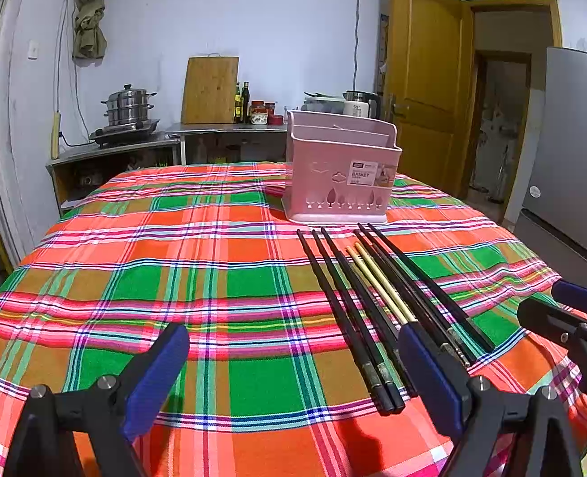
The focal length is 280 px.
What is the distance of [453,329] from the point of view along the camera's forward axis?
197mm

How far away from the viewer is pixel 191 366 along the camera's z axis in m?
0.157

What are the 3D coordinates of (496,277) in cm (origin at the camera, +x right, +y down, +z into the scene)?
(24.4, 4.5, 26.5)

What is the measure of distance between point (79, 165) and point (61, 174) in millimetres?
129

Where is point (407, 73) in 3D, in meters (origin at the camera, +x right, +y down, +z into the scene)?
(0.706, -1.025, 1.381)

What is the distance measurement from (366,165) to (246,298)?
22.3cm

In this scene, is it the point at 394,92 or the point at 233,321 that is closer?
the point at 233,321

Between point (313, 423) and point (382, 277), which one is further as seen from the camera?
point (382, 277)

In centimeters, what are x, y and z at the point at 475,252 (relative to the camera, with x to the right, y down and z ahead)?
(24.6, 1.7, 31.5)

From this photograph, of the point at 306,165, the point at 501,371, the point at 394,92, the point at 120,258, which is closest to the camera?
the point at 501,371

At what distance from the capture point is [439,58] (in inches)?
53.96

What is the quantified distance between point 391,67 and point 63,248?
5.697 feet

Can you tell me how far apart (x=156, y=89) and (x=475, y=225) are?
173.7cm

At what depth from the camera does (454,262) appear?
0.292m

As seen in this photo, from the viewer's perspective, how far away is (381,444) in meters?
0.114

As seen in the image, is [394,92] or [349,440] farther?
[394,92]

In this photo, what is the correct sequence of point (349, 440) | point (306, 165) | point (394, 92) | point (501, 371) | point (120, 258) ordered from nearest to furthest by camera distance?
point (349, 440), point (501, 371), point (120, 258), point (306, 165), point (394, 92)

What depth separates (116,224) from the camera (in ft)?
1.037

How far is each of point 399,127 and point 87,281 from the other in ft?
5.719

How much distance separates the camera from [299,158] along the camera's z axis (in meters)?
0.324

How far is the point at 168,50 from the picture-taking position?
126.1 centimetres

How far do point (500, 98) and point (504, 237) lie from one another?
373.6 centimetres

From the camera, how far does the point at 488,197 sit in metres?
3.153
